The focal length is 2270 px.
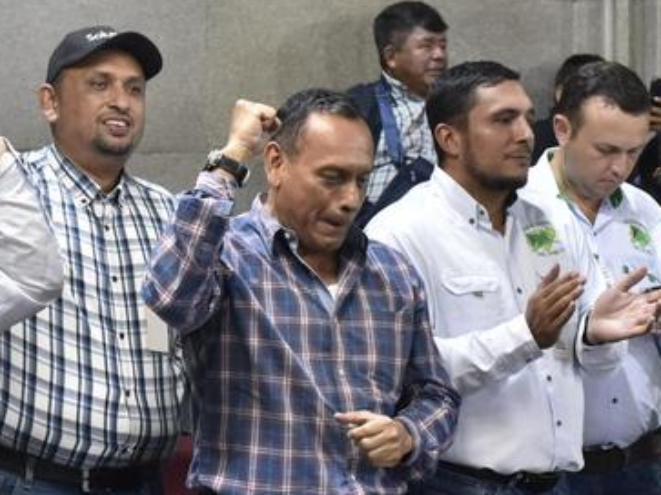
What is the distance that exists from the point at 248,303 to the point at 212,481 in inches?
16.2

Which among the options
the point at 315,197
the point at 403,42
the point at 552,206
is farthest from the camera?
the point at 403,42

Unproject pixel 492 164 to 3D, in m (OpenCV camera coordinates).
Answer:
(0.42, -0.22, 5.93)

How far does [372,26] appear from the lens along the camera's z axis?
972cm

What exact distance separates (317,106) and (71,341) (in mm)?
815

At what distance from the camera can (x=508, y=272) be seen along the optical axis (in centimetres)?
603

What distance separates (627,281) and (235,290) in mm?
1141

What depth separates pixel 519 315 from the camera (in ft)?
19.6

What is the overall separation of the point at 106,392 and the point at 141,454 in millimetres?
177

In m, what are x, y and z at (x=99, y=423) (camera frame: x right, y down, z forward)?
(-0.54, 0.41, 5.28)

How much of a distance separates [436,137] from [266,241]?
99 centimetres

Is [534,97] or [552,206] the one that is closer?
[552,206]

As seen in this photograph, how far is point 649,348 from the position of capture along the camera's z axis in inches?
255

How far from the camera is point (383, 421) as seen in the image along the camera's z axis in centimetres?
495

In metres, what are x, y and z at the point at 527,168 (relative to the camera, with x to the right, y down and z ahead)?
(0.52, -0.21, 5.99)

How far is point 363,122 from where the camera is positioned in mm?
5205

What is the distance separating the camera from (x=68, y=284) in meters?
5.44

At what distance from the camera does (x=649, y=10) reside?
10331mm

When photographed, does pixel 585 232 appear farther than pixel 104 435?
Yes

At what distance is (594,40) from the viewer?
10342 millimetres

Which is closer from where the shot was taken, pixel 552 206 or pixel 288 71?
pixel 552 206

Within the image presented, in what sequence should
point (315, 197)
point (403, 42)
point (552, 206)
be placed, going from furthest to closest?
point (403, 42), point (552, 206), point (315, 197)

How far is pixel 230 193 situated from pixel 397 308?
0.52 m
